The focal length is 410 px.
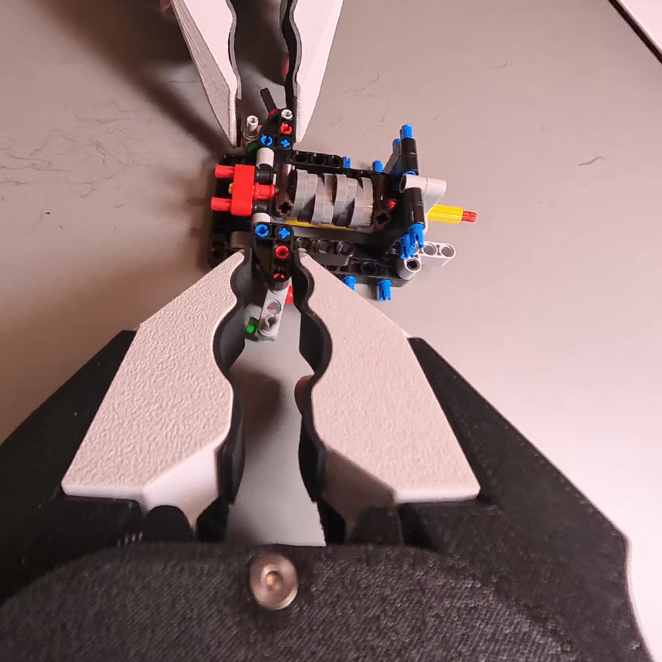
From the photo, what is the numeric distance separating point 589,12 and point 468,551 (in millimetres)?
358

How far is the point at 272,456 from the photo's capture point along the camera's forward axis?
0.515 ft

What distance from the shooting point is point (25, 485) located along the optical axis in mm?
60

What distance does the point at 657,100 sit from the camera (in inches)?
10.38

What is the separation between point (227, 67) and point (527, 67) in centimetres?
19.2

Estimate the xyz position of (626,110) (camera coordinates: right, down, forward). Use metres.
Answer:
(0.169, -0.131, 0.256)

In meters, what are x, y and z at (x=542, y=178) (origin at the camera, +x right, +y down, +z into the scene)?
(0.108, -0.081, 0.227)

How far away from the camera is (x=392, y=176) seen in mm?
168

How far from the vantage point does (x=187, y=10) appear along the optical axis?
5.73 inches

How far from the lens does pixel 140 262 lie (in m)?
0.165

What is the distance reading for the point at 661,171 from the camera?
0.806 feet

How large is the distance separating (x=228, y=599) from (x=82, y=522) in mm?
25

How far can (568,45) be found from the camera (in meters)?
0.265

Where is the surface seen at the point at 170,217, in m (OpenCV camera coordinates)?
(-0.074, -0.052, 0.174)

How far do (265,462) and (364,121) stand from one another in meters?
0.175

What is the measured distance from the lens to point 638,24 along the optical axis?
0.279m
